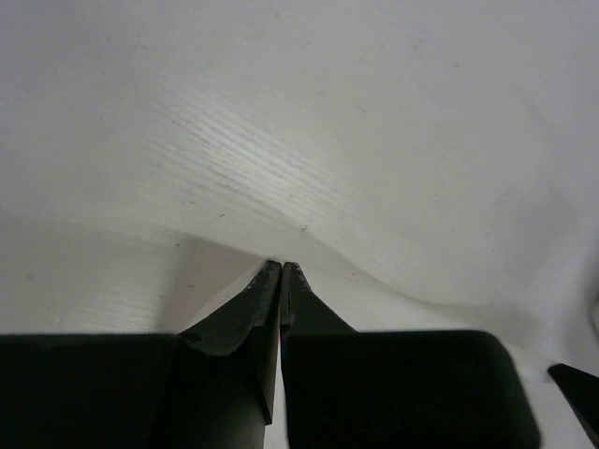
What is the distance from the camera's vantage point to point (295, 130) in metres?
0.221

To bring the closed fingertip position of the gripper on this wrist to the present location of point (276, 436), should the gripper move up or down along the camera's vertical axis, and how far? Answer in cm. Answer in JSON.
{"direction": "down", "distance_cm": 3.9}

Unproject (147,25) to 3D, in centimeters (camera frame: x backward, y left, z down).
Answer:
(-17.2, 6.9, -9.7)

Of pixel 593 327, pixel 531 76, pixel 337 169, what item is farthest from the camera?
pixel 593 327

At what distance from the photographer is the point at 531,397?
44.9 centimetres

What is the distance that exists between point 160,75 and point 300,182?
9.8 centimetres

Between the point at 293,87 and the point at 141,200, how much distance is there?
108mm

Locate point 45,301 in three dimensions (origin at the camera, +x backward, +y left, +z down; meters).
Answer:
(-0.171, 0.117, 0.034)

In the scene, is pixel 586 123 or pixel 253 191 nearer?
pixel 253 191

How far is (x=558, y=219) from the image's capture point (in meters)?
0.404

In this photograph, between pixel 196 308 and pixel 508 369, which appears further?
pixel 196 308

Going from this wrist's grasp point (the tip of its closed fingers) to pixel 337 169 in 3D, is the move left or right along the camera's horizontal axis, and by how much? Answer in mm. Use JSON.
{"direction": "right", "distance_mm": 34}

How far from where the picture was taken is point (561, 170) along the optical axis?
1.271 feet

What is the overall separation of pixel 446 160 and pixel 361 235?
0.101m

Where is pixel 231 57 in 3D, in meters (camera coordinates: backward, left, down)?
(-0.194, 0.033, -0.092)

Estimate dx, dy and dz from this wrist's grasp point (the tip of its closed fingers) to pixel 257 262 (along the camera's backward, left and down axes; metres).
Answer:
(-0.074, 0.016, 0.003)

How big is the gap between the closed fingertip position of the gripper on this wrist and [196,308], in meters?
0.083

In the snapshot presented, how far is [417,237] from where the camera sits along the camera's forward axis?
0.958 ft

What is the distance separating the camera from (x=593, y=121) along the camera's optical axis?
40.4 centimetres

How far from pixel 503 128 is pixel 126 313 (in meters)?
0.334

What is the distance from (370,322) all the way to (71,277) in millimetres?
204

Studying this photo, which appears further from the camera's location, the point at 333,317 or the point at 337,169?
the point at 337,169

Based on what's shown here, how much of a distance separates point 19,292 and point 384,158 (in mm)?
227

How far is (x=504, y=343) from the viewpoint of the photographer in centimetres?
39.4

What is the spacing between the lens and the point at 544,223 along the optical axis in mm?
390

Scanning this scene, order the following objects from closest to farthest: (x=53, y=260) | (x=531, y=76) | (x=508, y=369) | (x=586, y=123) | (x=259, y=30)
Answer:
(x=508, y=369) < (x=53, y=260) < (x=259, y=30) < (x=531, y=76) < (x=586, y=123)

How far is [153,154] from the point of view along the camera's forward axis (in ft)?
0.601
